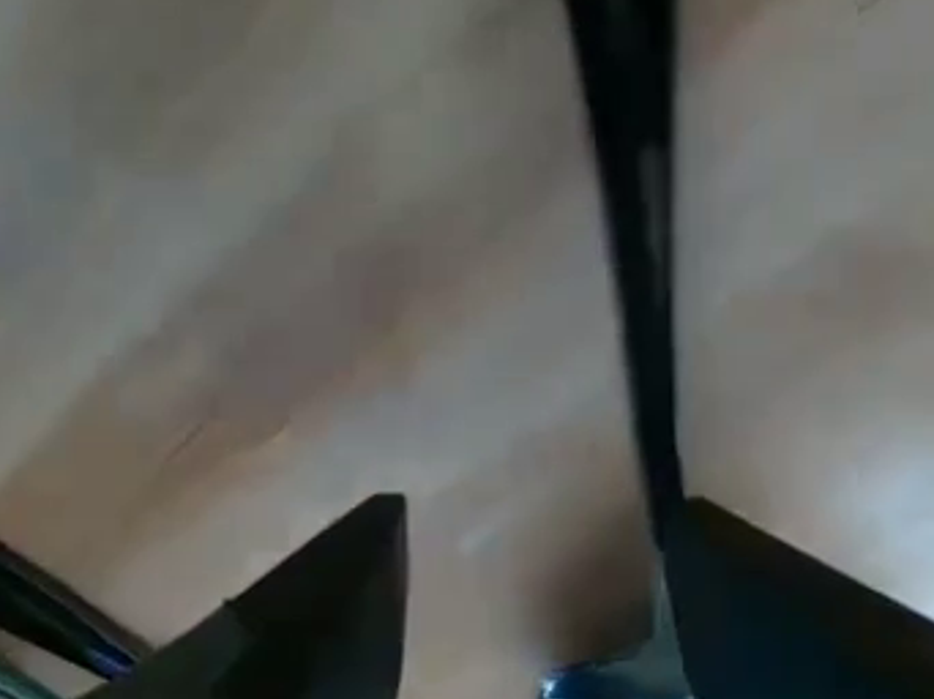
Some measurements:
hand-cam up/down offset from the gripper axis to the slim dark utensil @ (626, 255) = up: 34 mm
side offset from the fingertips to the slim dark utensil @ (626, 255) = right: 8 mm
